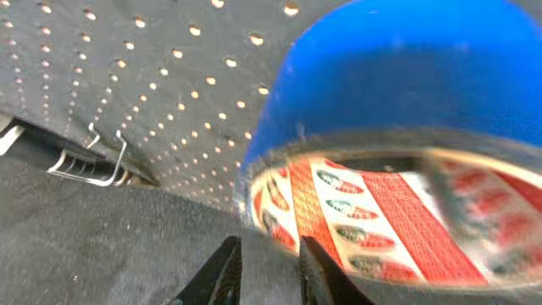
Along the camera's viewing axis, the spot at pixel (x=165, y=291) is 27 centimeters out.
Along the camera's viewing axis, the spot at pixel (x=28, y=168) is 37 centimeters out.
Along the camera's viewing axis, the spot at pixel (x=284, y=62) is 10 centimeters out.
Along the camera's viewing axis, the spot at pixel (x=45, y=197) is 34 centimeters out.
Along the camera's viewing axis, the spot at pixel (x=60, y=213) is 33 centimeters out.
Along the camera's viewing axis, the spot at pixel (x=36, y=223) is 33 centimeters out.
